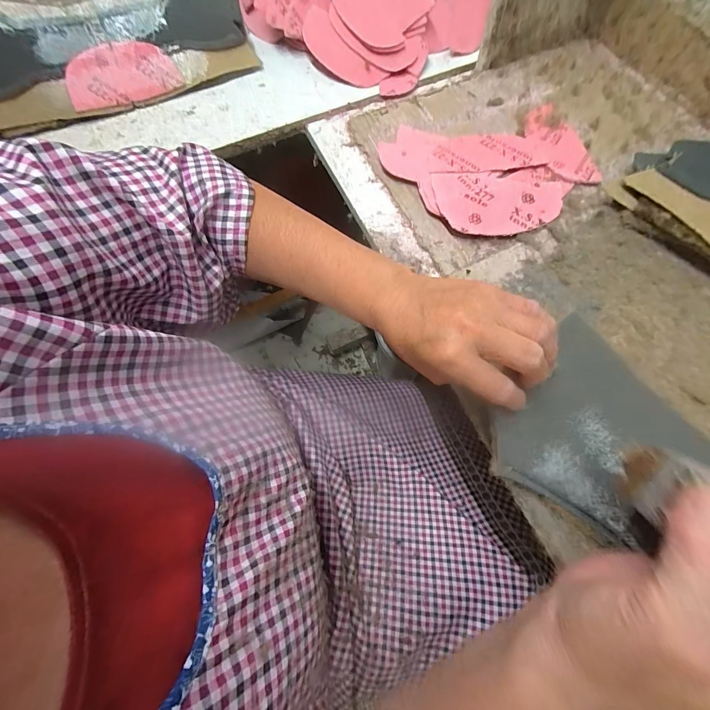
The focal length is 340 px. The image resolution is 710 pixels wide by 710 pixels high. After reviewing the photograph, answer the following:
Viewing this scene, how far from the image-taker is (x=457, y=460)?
1.668 feet

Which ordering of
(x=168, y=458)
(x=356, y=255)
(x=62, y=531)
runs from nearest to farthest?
(x=62, y=531), (x=168, y=458), (x=356, y=255)

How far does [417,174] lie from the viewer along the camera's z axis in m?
0.388

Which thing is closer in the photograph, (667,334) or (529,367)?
(529,367)

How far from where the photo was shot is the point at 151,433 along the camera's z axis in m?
0.207

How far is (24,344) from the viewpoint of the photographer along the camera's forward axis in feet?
0.526

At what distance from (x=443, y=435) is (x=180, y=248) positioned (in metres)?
0.444

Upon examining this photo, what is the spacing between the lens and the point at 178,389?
0.246 meters

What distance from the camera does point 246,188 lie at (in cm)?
26.9

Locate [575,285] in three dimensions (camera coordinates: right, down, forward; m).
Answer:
(0.220, -0.069, 0.330)

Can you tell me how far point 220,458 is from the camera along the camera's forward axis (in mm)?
228

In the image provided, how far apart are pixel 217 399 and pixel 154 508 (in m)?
0.085

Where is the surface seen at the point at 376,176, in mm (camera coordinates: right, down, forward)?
(27, -217, 405)

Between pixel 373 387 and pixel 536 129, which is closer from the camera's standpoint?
pixel 536 129

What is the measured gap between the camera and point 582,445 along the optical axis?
10.44 inches

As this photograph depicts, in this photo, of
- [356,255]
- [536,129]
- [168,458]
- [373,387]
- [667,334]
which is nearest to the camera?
[168,458]

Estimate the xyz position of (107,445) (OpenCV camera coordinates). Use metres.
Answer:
(-0.138, 0.051, 0.191)

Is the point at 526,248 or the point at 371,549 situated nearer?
the point at 526,248

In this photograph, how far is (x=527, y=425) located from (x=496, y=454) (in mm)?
33

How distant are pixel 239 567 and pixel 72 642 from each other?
0.274 feet

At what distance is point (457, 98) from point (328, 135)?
18.1 cm

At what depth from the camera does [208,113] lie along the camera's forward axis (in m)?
0.449

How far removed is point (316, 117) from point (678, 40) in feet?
1.520
